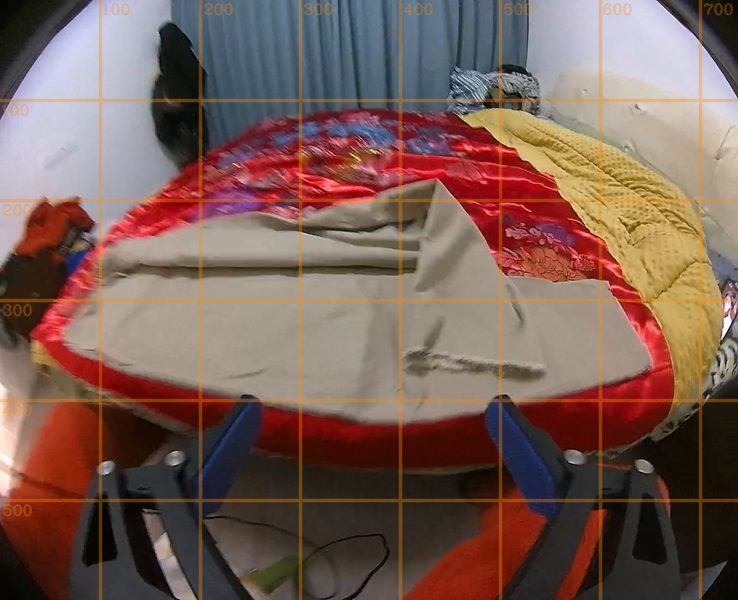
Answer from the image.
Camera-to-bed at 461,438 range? The range from the camera to the bed at 461,438 is 0.219 m.
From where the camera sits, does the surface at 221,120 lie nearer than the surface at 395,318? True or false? false
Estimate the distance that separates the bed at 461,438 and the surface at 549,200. The 3D distance between the bed at 461,438 and the surface at 549,200 comes to 0.559 m.
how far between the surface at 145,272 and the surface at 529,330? The 3D distance between the surface at 145,272 and the surface at 529,330 comes to 0.546 m.
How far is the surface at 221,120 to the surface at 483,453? Between the surface at 221,120 and the surface at 483,453, the distance is 3.186 m.
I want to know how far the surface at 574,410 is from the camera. The surface at 574,410 sits 0.208 m from the camera.
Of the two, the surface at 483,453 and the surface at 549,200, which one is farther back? Of the surface at 483,453 and the surface at 549,200, the more distant from the viewpoint is the surface at 549,200.
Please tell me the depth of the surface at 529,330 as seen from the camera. The depth of the surface at 529,330 is 0.242 m.
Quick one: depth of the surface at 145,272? Relative to the camera, the surface at 145,272 sits at a depth of 0.357 m.
